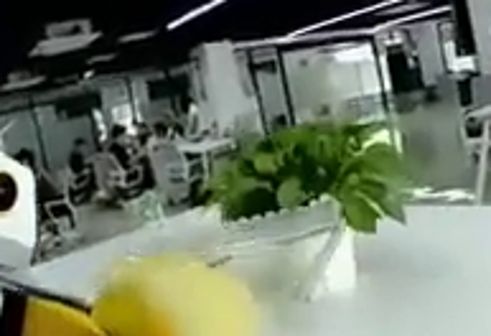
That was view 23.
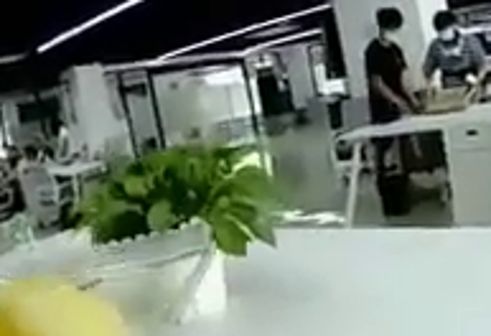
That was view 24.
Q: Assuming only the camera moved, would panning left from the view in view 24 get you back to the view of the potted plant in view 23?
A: yes
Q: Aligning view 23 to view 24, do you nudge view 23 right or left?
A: left
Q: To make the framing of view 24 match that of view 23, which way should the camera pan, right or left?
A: left
